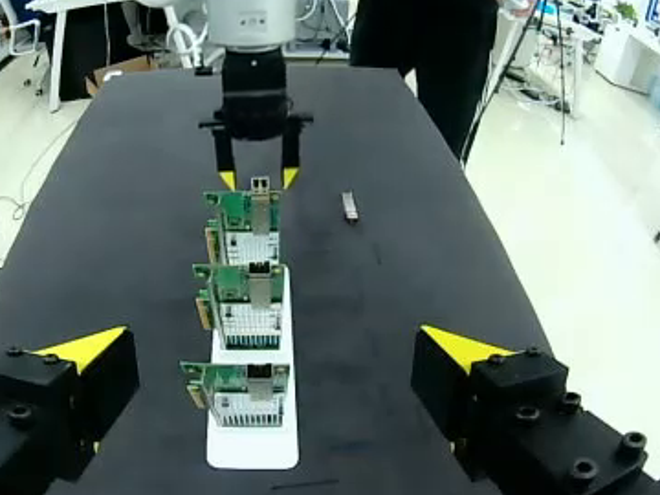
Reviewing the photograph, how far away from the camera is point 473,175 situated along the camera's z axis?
6.171ft

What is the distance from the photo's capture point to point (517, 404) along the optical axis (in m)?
0.073

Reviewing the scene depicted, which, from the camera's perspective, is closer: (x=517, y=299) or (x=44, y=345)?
(x=44, y=345)

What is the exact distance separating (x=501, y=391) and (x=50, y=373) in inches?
3.66

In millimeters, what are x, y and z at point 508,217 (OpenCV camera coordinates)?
(849, -121, 1700)

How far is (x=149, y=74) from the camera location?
2.376 feet

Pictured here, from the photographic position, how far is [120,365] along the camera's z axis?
3.67 inches

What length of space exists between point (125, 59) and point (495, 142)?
7.764 feet

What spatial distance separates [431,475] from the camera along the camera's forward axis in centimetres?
30.2

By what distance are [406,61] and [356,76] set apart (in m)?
0.278

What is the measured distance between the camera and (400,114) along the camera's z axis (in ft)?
2.224

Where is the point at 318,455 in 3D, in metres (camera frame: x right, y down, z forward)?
(-0.006, 0.187, 0.312)

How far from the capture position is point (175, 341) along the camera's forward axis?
1.208 feet

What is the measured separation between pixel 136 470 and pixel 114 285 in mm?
218

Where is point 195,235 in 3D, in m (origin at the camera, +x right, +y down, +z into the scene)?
(-0.166, -0.013, 0.461)

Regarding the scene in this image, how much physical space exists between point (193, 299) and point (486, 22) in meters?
0.893

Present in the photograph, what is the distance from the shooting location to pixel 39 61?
6.987 ft

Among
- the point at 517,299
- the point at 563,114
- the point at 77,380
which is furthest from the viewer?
the point at 563,114

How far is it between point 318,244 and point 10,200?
5.998 feet

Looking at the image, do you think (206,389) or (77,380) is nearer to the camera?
(77,380)

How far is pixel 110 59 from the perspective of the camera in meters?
1.916

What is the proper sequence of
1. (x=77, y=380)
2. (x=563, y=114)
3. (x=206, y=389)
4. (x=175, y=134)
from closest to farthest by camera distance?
(x=77, y=380) < (x=206, y=389) < (x=175, y=134) < (x=563, y=114)

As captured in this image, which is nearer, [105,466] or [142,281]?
[105,466]
